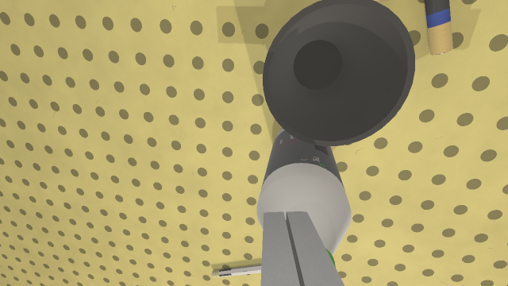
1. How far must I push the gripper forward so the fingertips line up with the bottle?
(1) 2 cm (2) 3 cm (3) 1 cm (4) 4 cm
(4)
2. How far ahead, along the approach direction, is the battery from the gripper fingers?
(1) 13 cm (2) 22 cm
(1)
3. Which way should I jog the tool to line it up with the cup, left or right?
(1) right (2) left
(1)
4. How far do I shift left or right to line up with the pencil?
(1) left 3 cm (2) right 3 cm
(1)
